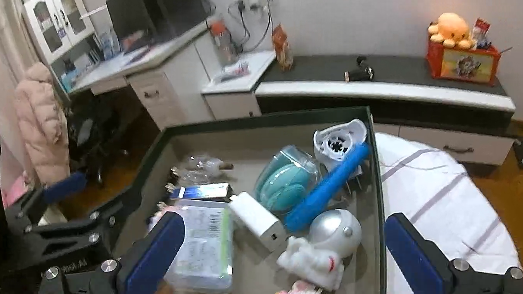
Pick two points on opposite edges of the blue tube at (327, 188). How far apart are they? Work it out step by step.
Physical span ≈ 11.0 cm
Edge pixels: (287, 230), (369, 146)
Apparent span = √((369 - 287)² + (230 - 146)²) = 117 px
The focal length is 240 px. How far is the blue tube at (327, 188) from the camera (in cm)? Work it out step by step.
Distance from the camera = focal length × physical span / apparent span = 240 × 11.0 / 117 = 22.6 cm
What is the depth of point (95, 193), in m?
1.471
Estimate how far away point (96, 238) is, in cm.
9.6
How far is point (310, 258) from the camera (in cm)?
15.3
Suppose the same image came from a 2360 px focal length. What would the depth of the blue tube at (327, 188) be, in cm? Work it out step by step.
Distance from the camera = focal length × physical span / apparent span = 2360 × 11.0 / 117 = 221.9 cm
